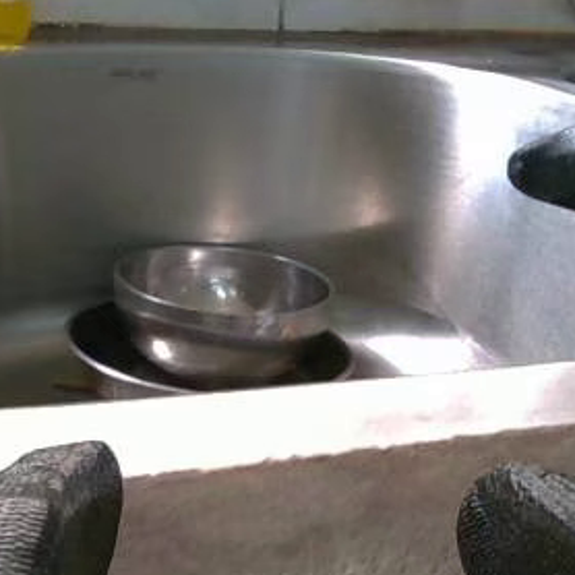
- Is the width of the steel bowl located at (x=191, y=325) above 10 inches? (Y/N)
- N
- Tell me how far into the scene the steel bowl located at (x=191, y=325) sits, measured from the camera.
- 20.1 inches from the camera.
